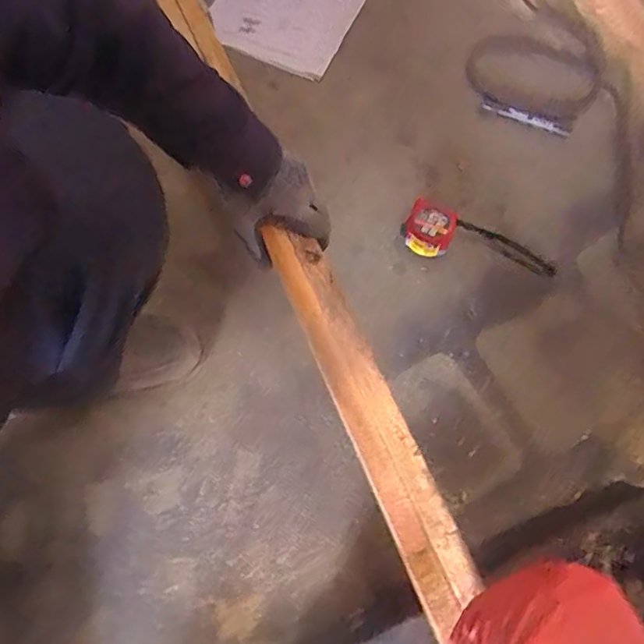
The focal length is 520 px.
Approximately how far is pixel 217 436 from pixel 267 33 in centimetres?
62.4

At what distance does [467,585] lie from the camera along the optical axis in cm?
46.5

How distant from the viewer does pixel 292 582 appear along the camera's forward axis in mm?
576

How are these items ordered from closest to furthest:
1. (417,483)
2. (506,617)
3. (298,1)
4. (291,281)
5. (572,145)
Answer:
(506,617)
(417,483)
(291,281)
(572,145)
(298,1)

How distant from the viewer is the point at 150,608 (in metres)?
0.570

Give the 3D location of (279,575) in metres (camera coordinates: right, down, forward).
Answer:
(-0.047, 0.281, 0.579)

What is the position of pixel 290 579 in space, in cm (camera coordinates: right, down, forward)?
(-3.5, 28.4, 57.7)

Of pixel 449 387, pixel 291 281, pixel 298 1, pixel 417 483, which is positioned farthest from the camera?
pixel 298 1

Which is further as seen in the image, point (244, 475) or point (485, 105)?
point (485, 105)

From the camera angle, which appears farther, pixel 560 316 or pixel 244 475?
pixel 560 316

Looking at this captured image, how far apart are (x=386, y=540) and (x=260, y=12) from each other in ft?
2.613

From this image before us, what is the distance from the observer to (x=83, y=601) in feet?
1.874

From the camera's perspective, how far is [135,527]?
0.603m

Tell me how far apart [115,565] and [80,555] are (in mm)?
43

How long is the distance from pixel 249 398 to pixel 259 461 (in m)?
0.079

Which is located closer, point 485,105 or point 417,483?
point 417,483

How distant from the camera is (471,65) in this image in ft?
2.817

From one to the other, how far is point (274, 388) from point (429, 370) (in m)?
0.193

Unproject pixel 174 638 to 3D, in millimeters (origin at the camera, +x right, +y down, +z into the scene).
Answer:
(-158, 339, 561)

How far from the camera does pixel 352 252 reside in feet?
2.220

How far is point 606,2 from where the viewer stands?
84.7 centimetres

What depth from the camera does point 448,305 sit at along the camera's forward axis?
0.677m

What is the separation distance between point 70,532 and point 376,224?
1.741 ft
